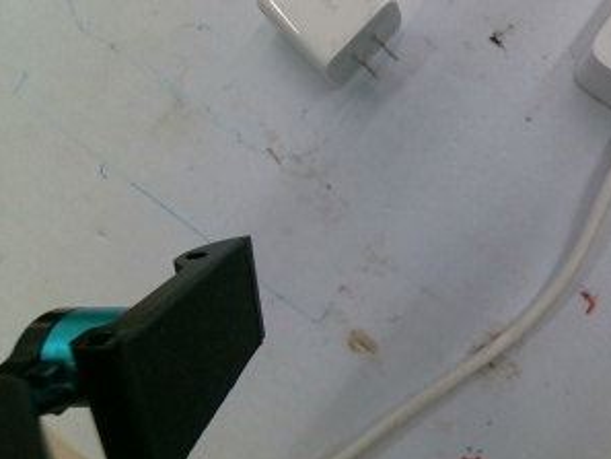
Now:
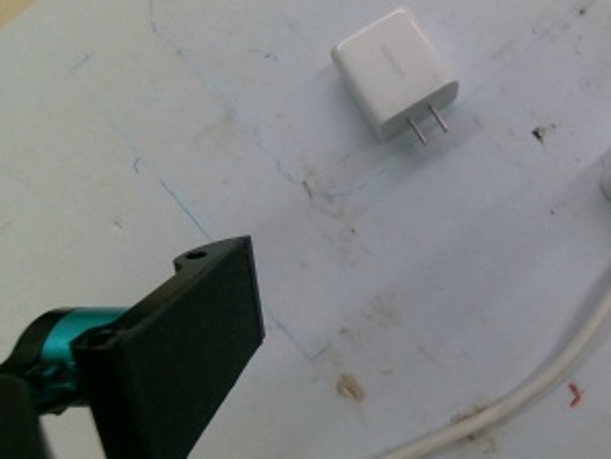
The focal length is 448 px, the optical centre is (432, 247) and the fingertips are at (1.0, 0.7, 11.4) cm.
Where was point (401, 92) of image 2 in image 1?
[338, 27]
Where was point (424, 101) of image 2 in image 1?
[365, 32]
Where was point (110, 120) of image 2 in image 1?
[65, 132]
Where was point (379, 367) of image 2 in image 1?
[386, 316]
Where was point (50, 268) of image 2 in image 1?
[53, 291]
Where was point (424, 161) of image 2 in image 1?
[384, 97]
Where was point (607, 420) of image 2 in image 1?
out of view
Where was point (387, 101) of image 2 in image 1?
[327, 42]
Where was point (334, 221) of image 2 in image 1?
[307, 181]
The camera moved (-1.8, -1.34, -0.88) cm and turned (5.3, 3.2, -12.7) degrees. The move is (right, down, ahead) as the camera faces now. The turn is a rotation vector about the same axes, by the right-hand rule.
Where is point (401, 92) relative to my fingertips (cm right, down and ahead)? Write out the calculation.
Match in image 1: (338, 27)
Lens distortion: small
With the camera's turn undone = (338, 27) rotated by (-5.3, -3.2, 12.7) degrees = (361, 57)
Disparity in x = 361 - 401 = -40 px
Pixels from centre = 361 - 432 = -71 px
Depth = (focal length * move right - pixels from centre * move ahead) / disparity = (448 * (-1.8) - (-71) * (-0.88)) / (-40) = (-806.4 - 62.48) / (-40) = -868.88 / (-40) = 21.7 cm
Right of the camera = (x - centre x) * depth / focal length = (401 - 432) * 21.7 / 448 = -1.5 cm
Down from the camera = (y - centre y) * depth / focal length = (92 - 247) * 21.7 / 448 = -7.5 cm
Offset = (right, down, depth) - fingertips = (-1.5, -7.5, 21.7) - (1.0, 0.7, 11.4) = (-2.5, -8.2, 10.3) cm
Would the fingertips close on that exact spot? no
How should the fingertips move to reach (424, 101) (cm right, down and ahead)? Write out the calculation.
Match in image 1: (365, 32)
Lens distortion: small
With the camera's turn undone = (365, 32) rotated by (-5.3, -3.2, 12.7) degrees = (386, 68)
Disparity in x = 386 - 424 = -38 px
Pixels from centre = 386 - 432 = -46 px
Depth = (focal length * move right - pixels from centre * move ahead) / disparity = (448 * (-1.8) - (-46) * (-0.88)) / (-38) = (-806.4 - 40.48) / (-38) = -846.88 / (-38) = 22.3 cm
Right of the camera = (x - centre x) * depth / focal length = (424 - 432) * 22.3 / 448 = -0.4 cm
Down from the camera = (y - centre y) * depth / focal length = (101 - 247) * 22.3 / 448 = -7.3 cm
Offset = (right, down, depth) - fingertips = (-0.4, -7.3, 22.3) - (1.0, 0.7, 11.4) = (-1.4, -8.0, 10.9) cm
Would the fingertips close on that exact spot? no
